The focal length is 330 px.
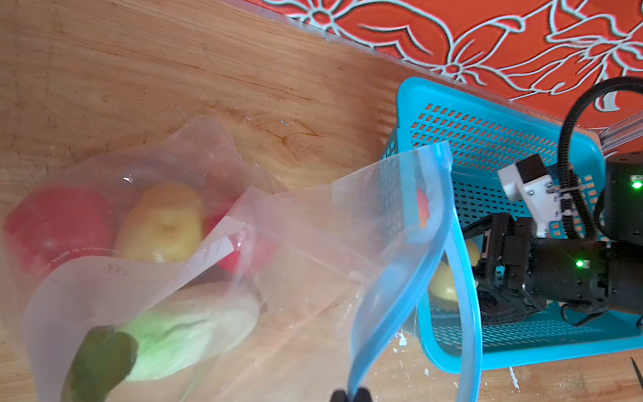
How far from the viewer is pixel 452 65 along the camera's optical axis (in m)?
0.540

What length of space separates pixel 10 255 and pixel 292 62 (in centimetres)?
32.0

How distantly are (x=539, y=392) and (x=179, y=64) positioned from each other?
57.5 cm

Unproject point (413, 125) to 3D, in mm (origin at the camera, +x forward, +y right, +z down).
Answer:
(387, 109, -82)

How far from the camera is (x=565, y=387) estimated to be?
16.89 inches

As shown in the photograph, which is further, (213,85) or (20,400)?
(213,85)

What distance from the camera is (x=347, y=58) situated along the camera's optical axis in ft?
1.514

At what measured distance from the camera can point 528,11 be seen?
453 mm

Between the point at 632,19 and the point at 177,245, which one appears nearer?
the point at 177,245

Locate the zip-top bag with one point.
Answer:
(302,265)

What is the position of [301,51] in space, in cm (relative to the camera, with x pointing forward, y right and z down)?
(43.5, -2.3, -17.7)

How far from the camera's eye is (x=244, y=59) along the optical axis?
1.309 ft

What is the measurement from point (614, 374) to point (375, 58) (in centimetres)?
58.4

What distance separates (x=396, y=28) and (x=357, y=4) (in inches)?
2.71

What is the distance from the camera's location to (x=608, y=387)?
460mm

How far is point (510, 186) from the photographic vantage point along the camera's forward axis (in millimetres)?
343

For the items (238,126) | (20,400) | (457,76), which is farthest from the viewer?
(457,76)

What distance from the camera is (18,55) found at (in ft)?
1.027
